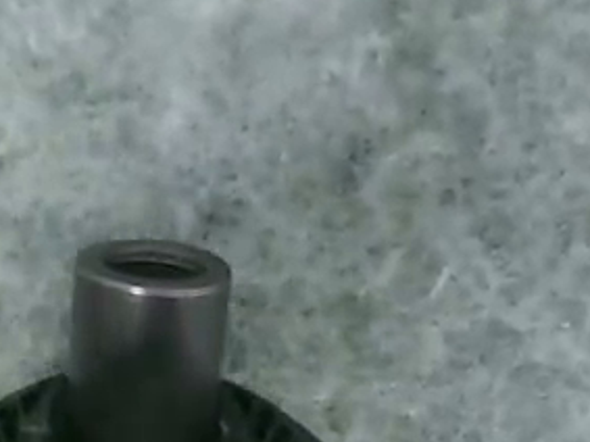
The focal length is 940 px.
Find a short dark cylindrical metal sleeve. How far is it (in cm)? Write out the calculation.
Location: (151, 299)
Endpoints: (68, 392), (218, 405)
Apparent span = √((218 - 68)² + (405 - 392)²) = 151 px
Real span ≈ 1.9 cm
Distance = focal length × real span / apparent span = 940 × 1.9 / 151 = 11.8 cm
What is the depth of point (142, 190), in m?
0.130
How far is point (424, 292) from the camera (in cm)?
13.5
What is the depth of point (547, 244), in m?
0.136
